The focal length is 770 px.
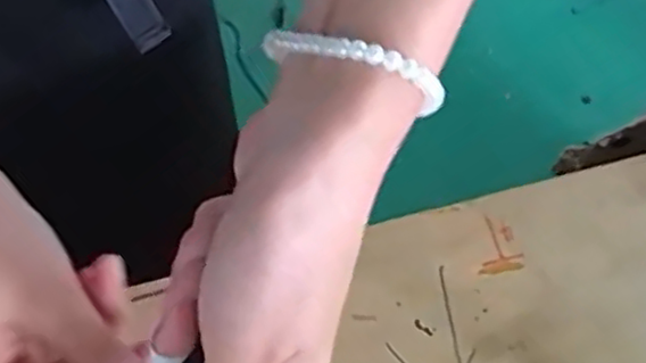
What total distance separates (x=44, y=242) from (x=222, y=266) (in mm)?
103

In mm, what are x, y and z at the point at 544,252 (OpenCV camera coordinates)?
(125, 40, 431)

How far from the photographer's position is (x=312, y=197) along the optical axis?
0.222 metres

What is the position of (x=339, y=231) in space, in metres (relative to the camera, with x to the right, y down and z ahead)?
(0.005, 0.015, 0.233)

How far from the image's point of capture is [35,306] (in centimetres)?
28.5

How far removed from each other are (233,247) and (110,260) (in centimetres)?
11.5

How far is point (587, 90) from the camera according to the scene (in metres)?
1.336

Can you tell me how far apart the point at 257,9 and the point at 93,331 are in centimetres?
116.1

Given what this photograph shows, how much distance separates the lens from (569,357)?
0.408m

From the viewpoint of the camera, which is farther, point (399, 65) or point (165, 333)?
point (165, 333)

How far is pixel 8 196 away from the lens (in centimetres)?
30.6

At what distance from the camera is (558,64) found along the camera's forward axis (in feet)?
4.508

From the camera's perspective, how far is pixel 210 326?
0.769ft

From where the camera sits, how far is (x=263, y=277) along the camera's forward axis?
0.222 metres

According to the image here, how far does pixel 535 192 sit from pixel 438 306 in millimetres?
91

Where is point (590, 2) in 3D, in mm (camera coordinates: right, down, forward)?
(500, -332, 1450)

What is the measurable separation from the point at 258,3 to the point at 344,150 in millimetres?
1216

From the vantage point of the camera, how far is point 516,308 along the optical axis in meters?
0.419

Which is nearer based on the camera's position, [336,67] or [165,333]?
[336,67]

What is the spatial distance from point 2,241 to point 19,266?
0.012m
